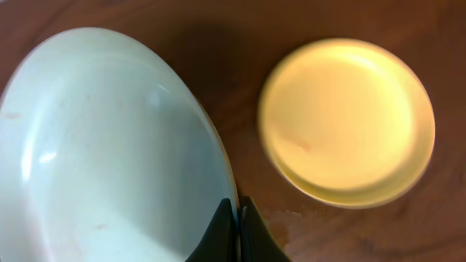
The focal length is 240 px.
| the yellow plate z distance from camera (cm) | 28.0 |
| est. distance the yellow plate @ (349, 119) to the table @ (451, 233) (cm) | 15.5 |
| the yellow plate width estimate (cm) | 19.8 |
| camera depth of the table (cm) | 24.7 |
